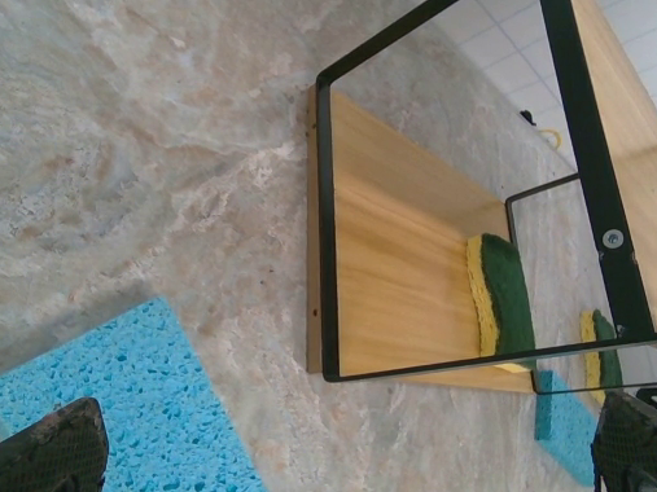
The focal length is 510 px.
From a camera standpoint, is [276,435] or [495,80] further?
[495,80]

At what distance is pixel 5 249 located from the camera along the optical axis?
0.196 metres

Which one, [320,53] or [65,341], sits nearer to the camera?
[65,341]

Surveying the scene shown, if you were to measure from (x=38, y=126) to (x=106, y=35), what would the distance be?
65mm

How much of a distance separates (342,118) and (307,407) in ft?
0.645

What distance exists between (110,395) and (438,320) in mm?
251

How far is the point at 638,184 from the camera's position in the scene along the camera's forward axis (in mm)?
225

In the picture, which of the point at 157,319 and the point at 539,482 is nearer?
the point at 157,319

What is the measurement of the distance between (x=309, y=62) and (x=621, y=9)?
43.7 cm

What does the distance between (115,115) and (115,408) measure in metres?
0.135

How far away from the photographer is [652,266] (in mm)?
202

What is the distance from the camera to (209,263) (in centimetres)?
26.2

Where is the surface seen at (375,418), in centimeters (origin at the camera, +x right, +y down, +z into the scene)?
(3.0, 11.0, 32.2)

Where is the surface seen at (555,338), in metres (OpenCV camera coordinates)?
(0.263, 0.107, 0.578)

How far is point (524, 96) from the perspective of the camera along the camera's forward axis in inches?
28.50

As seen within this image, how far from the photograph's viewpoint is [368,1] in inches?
18.02

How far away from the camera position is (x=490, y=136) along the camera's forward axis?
59.1cm

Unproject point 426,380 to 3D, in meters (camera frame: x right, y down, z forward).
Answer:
(0.071, 0.097, 0.363)

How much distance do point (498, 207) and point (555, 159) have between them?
12.02 inches

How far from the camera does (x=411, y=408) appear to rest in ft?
1.154

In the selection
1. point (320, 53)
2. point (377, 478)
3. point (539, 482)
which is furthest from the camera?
point (539, 482)

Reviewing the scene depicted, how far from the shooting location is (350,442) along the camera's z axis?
301 millimetres

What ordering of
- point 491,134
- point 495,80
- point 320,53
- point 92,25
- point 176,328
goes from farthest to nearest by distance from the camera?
point 495,80, point 491,134, point 320,53, point 92,25, point 176,328
